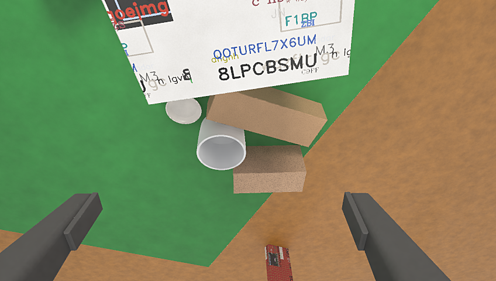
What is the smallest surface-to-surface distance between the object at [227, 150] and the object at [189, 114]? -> 11 millimeters
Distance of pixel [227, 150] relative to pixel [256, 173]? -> 76 millimeters
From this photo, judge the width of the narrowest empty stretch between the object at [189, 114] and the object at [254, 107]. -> 12 millimeters
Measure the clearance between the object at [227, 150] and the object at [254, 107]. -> 7 millimeters
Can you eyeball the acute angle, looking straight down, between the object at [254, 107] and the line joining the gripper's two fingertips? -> 22 degrees
